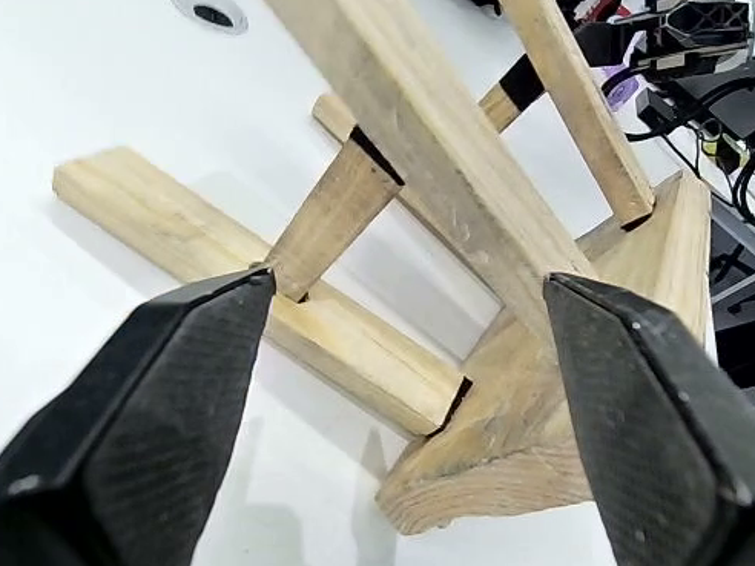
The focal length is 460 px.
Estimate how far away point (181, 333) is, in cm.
6.7
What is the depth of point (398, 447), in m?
0.239
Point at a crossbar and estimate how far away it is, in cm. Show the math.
Location: (333, 198)
Edge pixels: (305, 200), (356, 238)
Apparent span = √((356 − 305)² + (238 − 200)²) = 64 px
True span ≈ 2.6 cm
Depth = focal length × true span / apparent span = 460 × 2.6 / 64 = 18.7 cm
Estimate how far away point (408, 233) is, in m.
0.342
